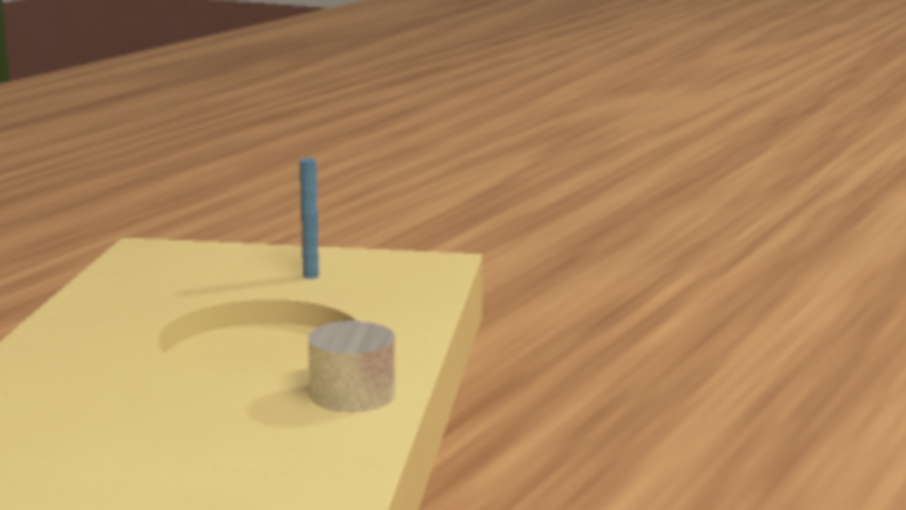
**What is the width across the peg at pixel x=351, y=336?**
About 2 centimeters

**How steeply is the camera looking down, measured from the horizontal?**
About 18°

